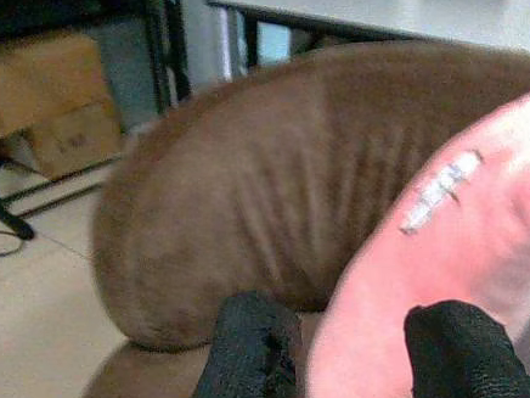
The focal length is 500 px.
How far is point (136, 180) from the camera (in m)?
0.60
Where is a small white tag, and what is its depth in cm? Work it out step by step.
Location: (440, 186)
Edges: (402, 231), (479, 153)
Span in the image = √((479 − 402)² + (231 − 153)²) = 110 px
Actual span ≈ 8.8 cm
Distance from the camera = focal length × actual span / span in the image = 500 × 8.8 / 110 = 40.0 cm
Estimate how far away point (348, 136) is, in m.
0.66
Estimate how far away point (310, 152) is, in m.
0.66
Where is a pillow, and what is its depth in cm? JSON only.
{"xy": [480, 229], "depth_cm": 34.3}
